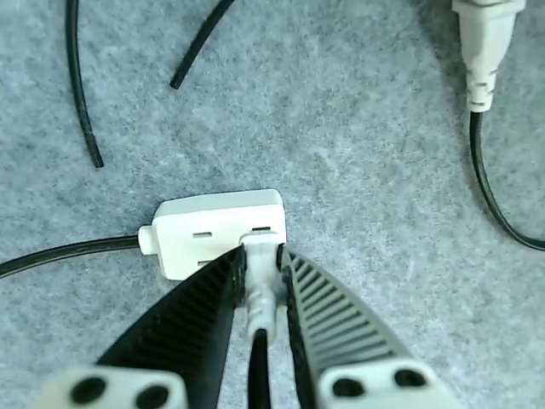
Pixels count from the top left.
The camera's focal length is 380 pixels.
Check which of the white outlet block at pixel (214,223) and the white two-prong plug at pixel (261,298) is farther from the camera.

white outlet block

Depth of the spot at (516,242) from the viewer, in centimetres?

17.8

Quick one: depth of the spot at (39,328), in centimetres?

17.3

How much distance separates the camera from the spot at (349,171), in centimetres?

15.7

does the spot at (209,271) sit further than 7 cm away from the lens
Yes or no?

yes

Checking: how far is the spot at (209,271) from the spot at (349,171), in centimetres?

7.3

